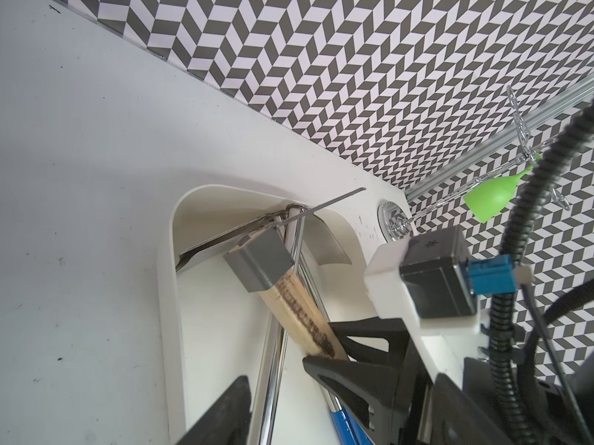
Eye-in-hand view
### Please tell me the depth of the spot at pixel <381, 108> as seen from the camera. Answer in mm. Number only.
551

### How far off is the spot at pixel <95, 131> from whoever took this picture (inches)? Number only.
12.1

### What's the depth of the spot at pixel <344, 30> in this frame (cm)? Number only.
41.1

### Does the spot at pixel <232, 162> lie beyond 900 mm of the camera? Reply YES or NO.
NO

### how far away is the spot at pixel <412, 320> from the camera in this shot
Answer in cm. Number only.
11.3

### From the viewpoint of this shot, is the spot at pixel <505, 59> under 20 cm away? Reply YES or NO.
NO

